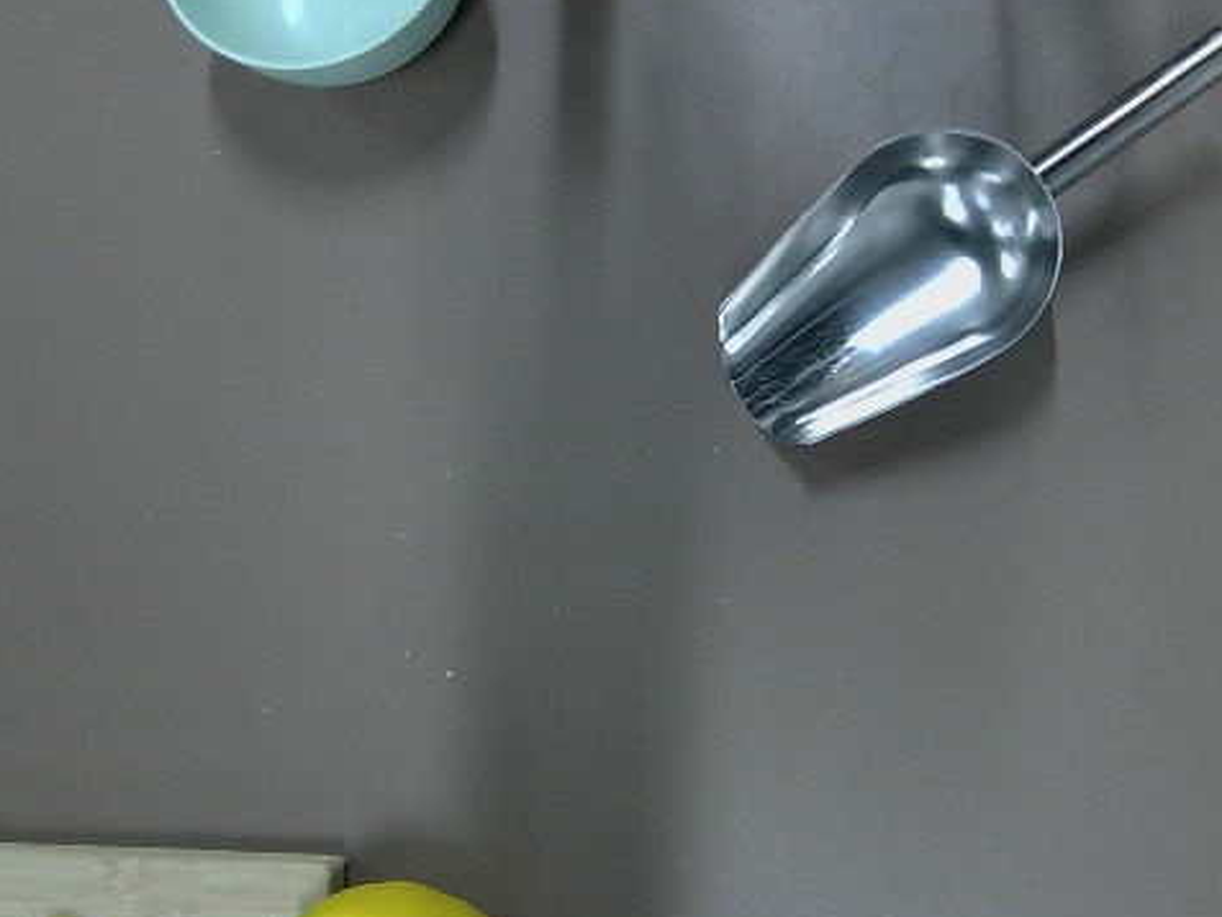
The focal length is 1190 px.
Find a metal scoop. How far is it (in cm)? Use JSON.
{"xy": [920, 268], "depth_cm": 48.0}
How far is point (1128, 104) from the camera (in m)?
0.456
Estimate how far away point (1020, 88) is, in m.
0.517
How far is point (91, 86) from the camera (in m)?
0.554
